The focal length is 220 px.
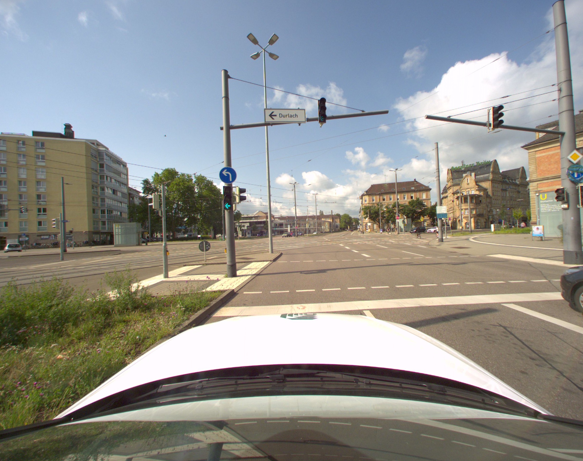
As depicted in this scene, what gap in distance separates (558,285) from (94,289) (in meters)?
8.96

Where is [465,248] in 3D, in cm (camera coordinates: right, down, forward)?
(1277, 132, 1603)

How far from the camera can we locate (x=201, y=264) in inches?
466

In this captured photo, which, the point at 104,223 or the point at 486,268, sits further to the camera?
the point at 104,223

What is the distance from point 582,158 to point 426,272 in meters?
37.4

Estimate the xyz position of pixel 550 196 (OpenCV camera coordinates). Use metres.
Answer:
(11.13, -1.46, 9.28)

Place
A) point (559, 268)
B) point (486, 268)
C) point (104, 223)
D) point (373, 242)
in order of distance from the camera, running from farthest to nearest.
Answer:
point (104, 223) > point (373, 242) > point (486, 268) > point (559, 268)

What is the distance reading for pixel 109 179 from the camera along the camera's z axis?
55.5 meters

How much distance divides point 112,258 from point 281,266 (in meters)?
15.6

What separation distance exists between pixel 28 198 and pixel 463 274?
7145 centimetres

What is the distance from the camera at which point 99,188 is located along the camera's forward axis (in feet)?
175

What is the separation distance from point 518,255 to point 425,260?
5.38 meters

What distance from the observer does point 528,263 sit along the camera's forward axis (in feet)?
31.1

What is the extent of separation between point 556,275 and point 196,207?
67444mm

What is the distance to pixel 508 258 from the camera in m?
11.3

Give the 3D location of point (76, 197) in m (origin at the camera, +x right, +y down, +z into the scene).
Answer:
(-46.03, -7.02, 48.51)

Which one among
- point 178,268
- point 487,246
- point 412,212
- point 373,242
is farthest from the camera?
point 412,212

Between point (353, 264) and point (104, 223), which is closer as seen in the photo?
point (353, 264)

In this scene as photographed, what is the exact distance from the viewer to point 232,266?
10541mm

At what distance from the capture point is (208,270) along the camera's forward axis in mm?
9650

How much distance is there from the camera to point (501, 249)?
1418 cm

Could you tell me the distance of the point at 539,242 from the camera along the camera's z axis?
16402 mm

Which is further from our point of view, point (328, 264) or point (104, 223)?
point (104, 223)
